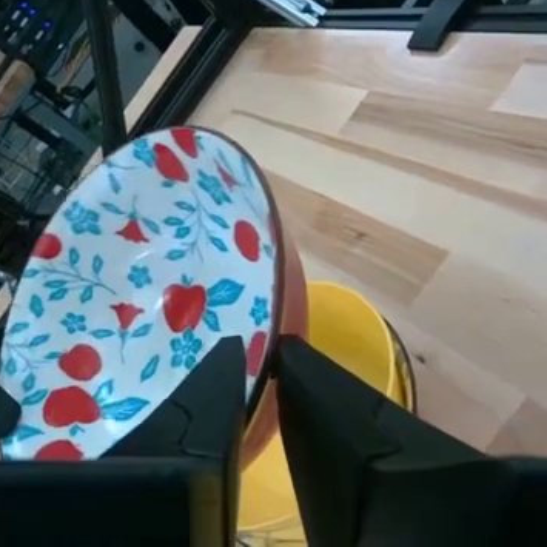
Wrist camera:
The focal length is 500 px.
end effector line-up move for the floral bowl at <164, 261>:
2.9 cm left, then 0.1 cm up
the floral bowl at <164, 261> forward separation from the fingertips along the approach axis:
6.8 cm
